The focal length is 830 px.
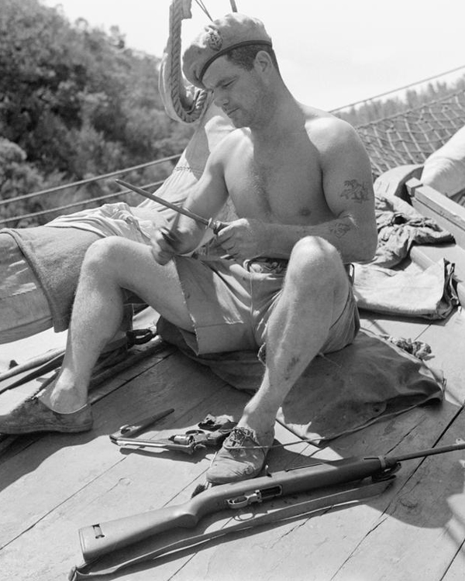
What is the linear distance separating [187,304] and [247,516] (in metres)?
0.89

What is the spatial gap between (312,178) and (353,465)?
0.91m

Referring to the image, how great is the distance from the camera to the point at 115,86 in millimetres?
20219

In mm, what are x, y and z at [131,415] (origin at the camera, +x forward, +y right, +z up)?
(2830, -346, -428)

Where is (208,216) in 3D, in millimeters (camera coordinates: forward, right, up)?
(2912, -83, 260)

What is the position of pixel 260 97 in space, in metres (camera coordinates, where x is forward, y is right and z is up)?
(2.60, 0.09, 0.61)

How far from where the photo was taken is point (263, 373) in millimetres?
2828

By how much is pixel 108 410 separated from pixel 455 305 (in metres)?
1.51

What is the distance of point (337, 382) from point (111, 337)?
2.54ft

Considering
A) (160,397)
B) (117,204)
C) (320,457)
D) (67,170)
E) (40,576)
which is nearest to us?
(40,576)

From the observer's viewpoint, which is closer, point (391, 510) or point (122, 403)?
point (391, 510)

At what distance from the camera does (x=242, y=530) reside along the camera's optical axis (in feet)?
7.09

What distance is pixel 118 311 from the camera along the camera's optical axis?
9.23ft

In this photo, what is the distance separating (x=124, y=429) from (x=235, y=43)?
50.1 inches

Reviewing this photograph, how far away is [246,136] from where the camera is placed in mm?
2820

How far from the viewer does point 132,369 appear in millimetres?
3141

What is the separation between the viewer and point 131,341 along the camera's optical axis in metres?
3.29

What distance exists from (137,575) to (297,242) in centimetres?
104

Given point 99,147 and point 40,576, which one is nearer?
point 40,576

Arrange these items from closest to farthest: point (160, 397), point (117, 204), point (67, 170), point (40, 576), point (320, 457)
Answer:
point (40, 576) → point (320, 457) → point (160, 397) → point (117, 204) → point (67, 170)

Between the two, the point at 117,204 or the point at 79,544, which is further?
the point at 117,204

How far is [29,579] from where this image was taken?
2059mm

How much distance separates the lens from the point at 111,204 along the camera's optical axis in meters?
3.54
